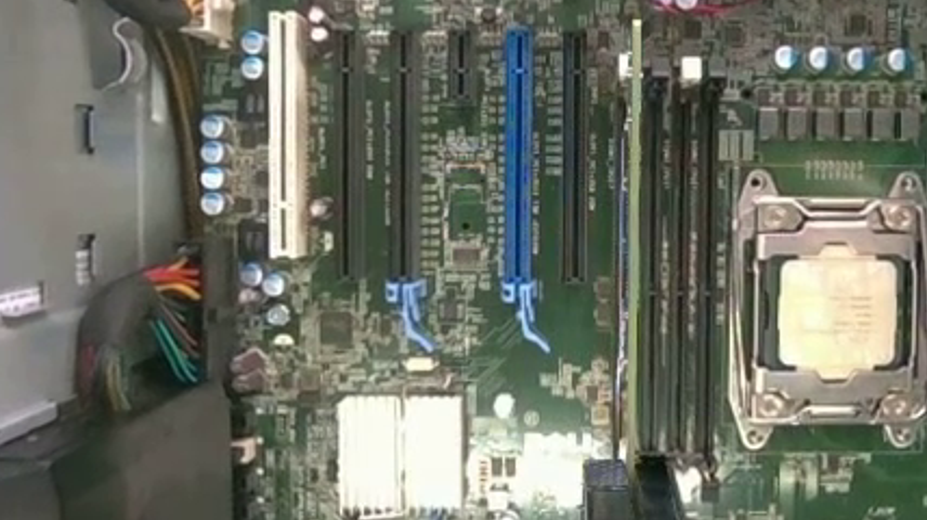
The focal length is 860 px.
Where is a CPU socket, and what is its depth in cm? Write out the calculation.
Pixel: (832, 300)
Edges: (831, 199), (835, 424)
Apparent span = √((835 - 831)² + (424 - 199)²) = 225 px
Physical span ≈ 8.3 cm
Depth = focal length · physical span / apparent span = 860 · 8.3 / 225 = 31.7 cm
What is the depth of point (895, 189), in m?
0.315
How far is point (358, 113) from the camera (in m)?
0.306
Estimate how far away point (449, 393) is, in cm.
31.3
